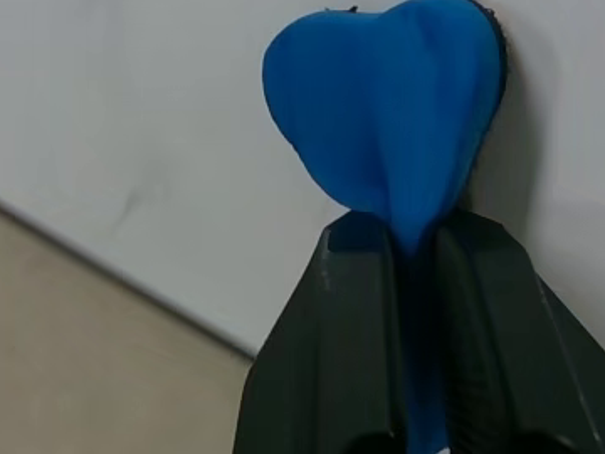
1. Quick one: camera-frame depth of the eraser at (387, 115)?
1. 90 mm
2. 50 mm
1
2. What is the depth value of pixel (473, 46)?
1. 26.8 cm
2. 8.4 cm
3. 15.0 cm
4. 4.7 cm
2
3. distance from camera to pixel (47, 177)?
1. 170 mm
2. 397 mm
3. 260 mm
1
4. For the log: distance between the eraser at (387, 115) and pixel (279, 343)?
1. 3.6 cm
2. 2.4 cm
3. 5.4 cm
1
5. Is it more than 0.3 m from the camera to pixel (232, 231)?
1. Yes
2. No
2
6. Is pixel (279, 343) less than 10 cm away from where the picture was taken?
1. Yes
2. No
1
